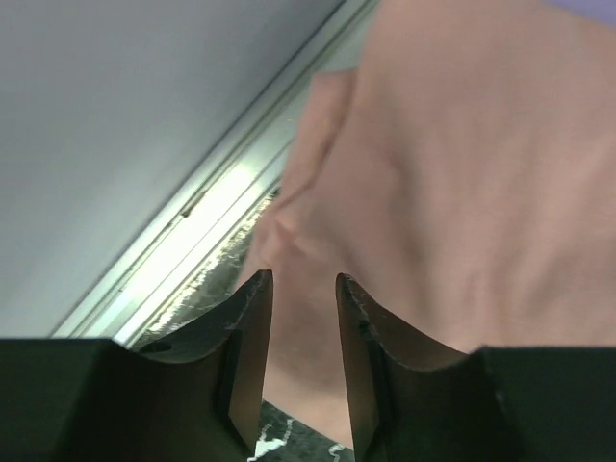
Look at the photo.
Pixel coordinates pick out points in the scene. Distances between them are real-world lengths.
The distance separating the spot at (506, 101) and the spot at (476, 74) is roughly 16 mm.
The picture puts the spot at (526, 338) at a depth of 152 mm.
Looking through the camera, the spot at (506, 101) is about 145 mm away.
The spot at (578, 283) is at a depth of 143 mm.
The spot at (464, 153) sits 147 mm from the camera.
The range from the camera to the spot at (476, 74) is 145 mm.
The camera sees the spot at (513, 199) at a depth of 146 mm.
